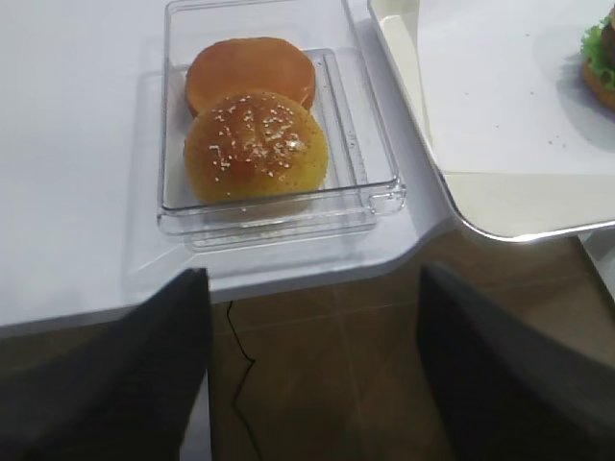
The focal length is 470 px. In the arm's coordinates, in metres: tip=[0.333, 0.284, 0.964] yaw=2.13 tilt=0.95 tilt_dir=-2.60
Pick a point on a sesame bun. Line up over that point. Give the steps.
Sesame bun: pixel (254, 145)
Going straight down, the gripper lands at: (303, 417)
Gap right in the picture ≈ -0.029 m
Gap up in the picture ≈ 0.137 m
Picture right, in the arm's axes = (cos(yaw), sin(yaw)) = (cos(2.13), sin(2.13)) = (-0.531, 0.848)
Picture up, in the arm's axes = (-sin(yaw), cos(yaw)) = (-0.848, -0.531)
Move = gap right * picture right + gap up * picture up = -0.029 * (-0.531, 0.848) + 0.137 * (-0.848, -0.531) = (-0.101, -0.097) m
Goal = tip + move = (0.333, 0.284) + (-0.101, -0.097) = (0.232, 0.187) m
Length of the move = sqrt((-0.101)^2 + (-0.097)^2) = 0.140 m
Lined up before moving (within 0.02 m)? 0.140 >= 0.02, so no
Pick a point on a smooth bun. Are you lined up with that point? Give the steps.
Smooth bun: pixel (250, 72)
Going straight down, the gripper lands at: (303, 417)
Gap right in the picture ≈ -0.038 m
Gap up in the picture ≈ 0.230 m
Picture right, in the arm's axes = (cos(yaw), sin(yaw)) = (cos(2.13), sin(2.13)) = (-0.531, 0.848)
Picture up, in the arm's axes = (-sin(yaw), cos(yaw)) = (-0.848, -0.531)
Move = gap right * picture right + gap up * picture up = -0.038 * (-0.531, 0.848) + 0.230 * (-0.848, -0.531) = (-0.175, -0.154) m
Goal = tip + move = (0.333, 0.284) + (-0.175, -0.154) = (0.158, 0.130) m
Length of the move = sqrt((-0.175)^2 + (-0.154)^2) = 0.233 m
Lined up (within 0.02 m)? 0.233 >= 0.02, so no
